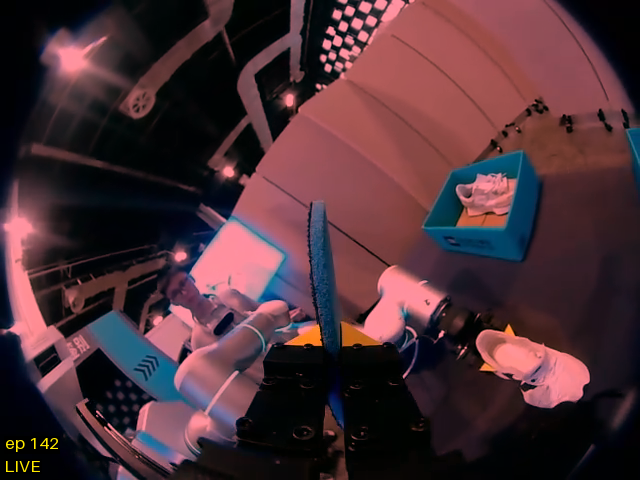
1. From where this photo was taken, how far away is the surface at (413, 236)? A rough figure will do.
2.0m
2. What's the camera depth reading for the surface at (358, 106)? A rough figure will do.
1.8m
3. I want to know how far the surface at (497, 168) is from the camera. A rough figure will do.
0.5m
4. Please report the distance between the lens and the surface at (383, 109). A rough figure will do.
1.8m
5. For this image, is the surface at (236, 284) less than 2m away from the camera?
yes
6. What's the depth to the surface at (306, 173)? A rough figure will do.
1.8m
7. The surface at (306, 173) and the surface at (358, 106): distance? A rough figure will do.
0.9m
